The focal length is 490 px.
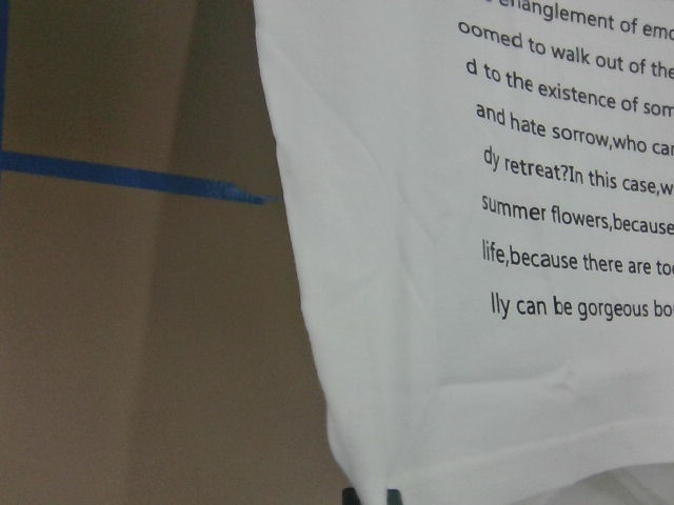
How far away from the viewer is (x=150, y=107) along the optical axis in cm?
25.1

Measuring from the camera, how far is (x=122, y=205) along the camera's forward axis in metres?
0.26

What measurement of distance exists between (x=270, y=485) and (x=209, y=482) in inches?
1.31

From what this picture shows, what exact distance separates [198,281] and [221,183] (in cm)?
5.4

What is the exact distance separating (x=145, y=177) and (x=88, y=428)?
0.13m

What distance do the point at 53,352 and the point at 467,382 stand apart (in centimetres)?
20.3

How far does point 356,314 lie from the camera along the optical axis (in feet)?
0.61

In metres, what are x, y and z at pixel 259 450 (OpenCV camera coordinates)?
(-0.043, 0.107, 0.269)

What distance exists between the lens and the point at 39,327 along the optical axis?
0.808 ft

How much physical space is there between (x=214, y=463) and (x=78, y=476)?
0.07 meters

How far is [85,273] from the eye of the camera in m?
0.25

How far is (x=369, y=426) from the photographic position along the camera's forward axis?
169mm

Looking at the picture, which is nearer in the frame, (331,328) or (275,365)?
(331,328)

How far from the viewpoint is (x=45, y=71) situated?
240 millimetres

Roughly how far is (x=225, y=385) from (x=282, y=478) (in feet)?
0.20

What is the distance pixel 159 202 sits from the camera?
257 mm

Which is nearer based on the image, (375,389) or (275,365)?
(375,389)

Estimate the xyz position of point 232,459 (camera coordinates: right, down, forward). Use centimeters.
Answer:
(-5.7, 11.1, 26.7)

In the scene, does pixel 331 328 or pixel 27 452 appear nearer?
pixel 331 328

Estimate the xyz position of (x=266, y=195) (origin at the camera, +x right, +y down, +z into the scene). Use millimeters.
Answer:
(-39, -33, 268)

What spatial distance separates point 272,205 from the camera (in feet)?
0.85
